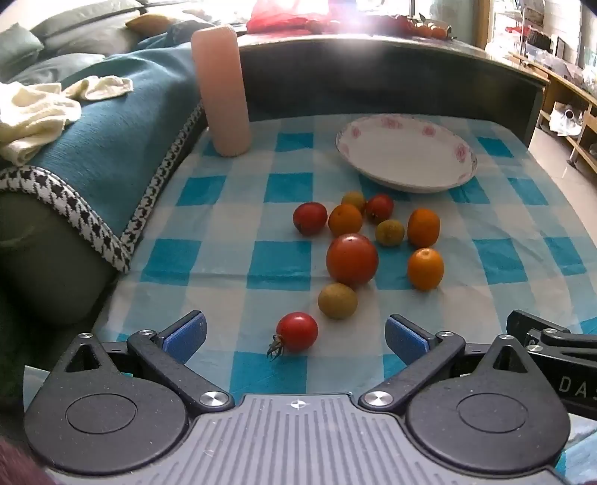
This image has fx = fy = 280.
If the robot must push one through a tight opening, which is the riskier choice, the small stemmed cherry tomato at 297,331 or the pink cylinder at 223,90?
the pink cylinder
Compared with the small stemmed cherry tomato at 297,331, does the pink cylinder at 223,90 need the focus ring turned more toward minimum focus?
no
If your backpack had only a little room left, which would be easier to squeeze in: the small stemmed cherry tomato at 297,331 or the pink cylinder at 223,90?
the small stemmed cherry tomato
